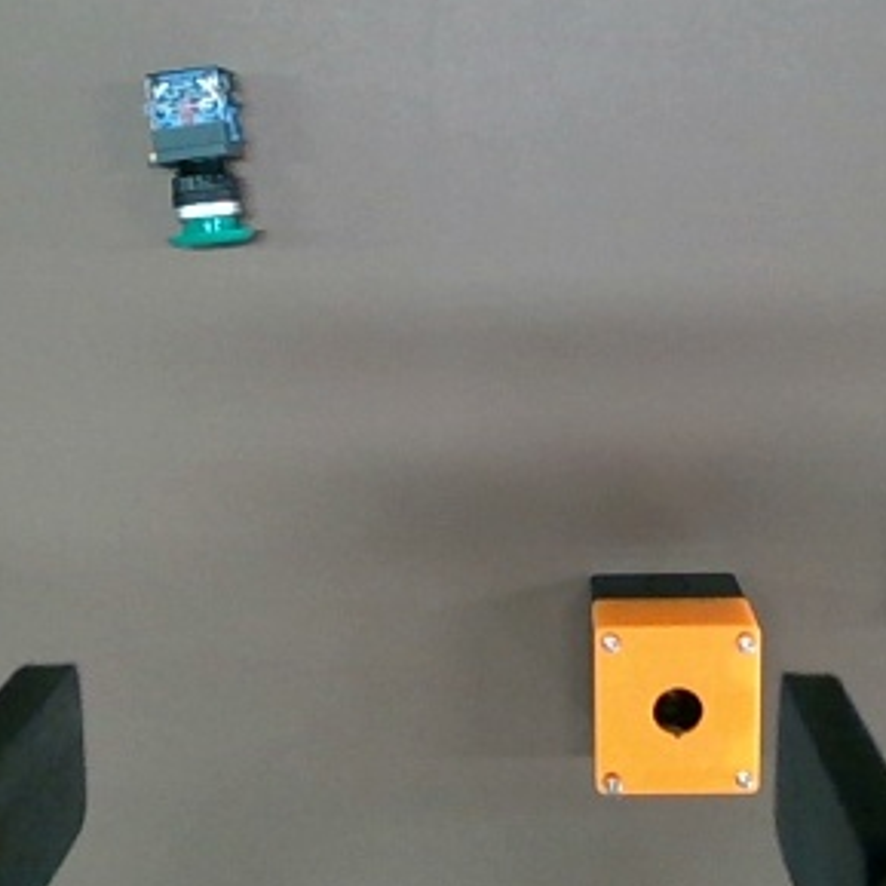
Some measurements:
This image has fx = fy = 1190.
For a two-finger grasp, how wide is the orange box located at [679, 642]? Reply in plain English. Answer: In reality, the orange box located at [679, 642] is 7.3 centimeters wide.
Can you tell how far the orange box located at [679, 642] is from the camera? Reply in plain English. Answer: From the viewpoint of this photo, the orange box located at [679, 642] is 51.2 centimeters away.
